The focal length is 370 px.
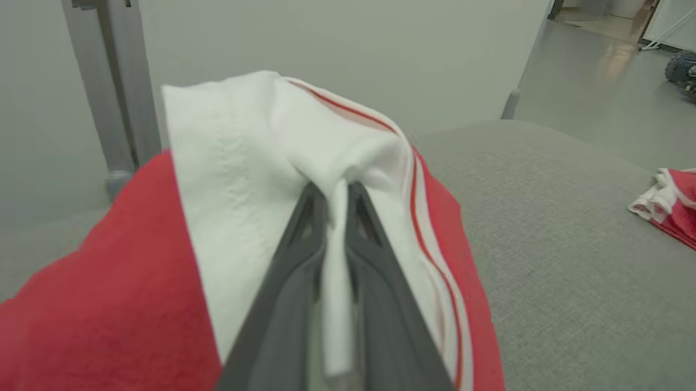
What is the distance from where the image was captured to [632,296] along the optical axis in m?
0.279

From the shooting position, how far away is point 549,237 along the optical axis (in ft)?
1.051

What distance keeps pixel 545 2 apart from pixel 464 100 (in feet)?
1.015

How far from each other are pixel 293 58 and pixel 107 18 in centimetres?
26.7

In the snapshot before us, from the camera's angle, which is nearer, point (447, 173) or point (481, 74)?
point (447, 173)

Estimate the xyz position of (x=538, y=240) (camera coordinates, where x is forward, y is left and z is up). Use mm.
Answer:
(316, -159, -37)

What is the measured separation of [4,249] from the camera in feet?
0.749

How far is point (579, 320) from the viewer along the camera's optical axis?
25.2cm

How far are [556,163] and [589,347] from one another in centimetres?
27.7

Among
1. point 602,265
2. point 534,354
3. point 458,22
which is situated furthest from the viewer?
point 458,22

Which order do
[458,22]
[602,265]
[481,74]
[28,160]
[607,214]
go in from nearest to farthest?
1. [602,265]
2. [607,214]
3. [28,160]
4. [458,22]
5. [481,74]

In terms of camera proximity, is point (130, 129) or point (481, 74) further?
point (481, 74)

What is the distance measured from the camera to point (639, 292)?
285mm

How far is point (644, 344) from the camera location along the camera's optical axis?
246 mm

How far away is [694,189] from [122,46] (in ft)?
2.221

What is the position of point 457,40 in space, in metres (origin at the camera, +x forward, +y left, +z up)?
(0.785, -0.236, 0.335)

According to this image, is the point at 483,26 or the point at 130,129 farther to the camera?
the point at 483,26

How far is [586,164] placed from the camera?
18.33 inches

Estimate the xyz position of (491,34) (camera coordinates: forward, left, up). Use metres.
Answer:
(0.845, -0.334, 0.374)

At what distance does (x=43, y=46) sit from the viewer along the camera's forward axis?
1.266 ft

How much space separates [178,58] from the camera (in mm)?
480

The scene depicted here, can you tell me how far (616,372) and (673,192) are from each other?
27.3cm

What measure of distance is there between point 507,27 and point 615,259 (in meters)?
0.727
